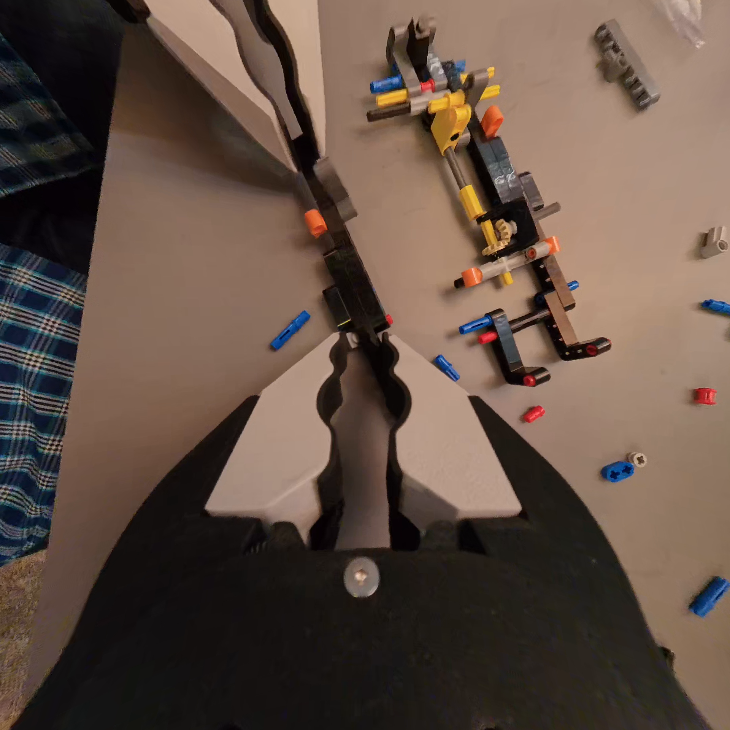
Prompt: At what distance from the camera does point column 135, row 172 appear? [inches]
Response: 6.1

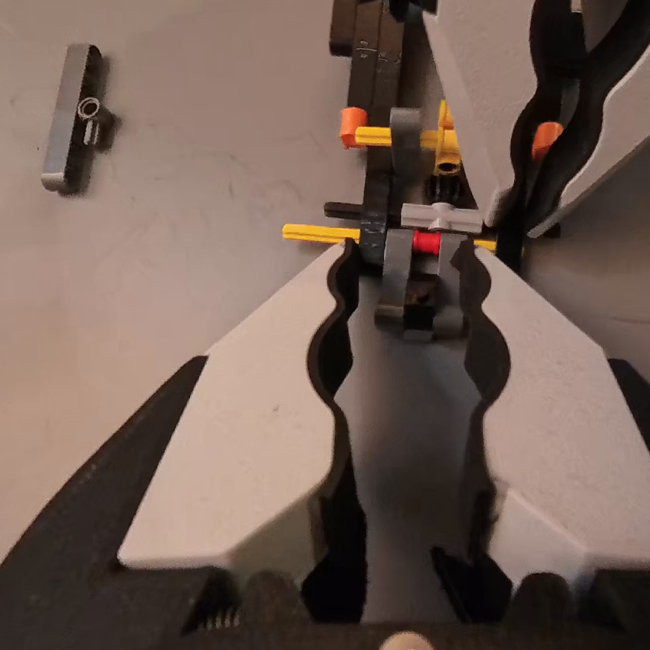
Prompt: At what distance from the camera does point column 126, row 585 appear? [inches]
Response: 2.6

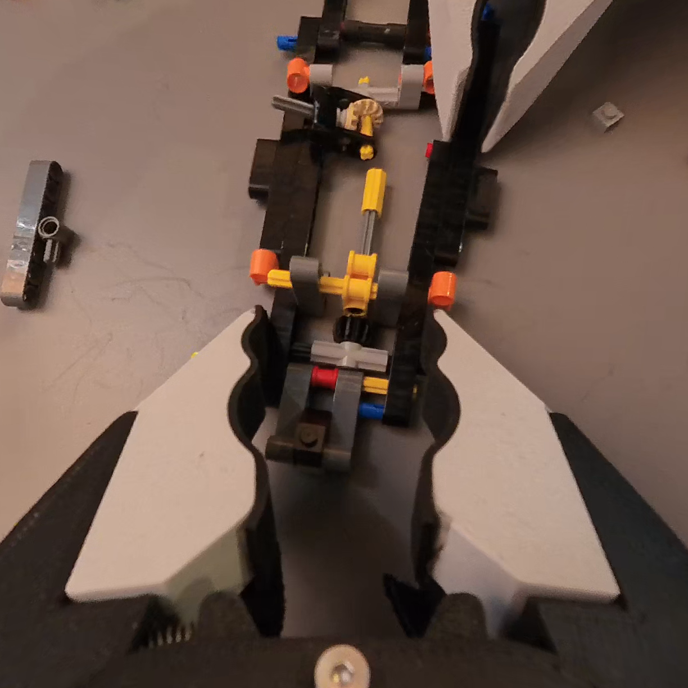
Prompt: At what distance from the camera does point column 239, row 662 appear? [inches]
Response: 1.9

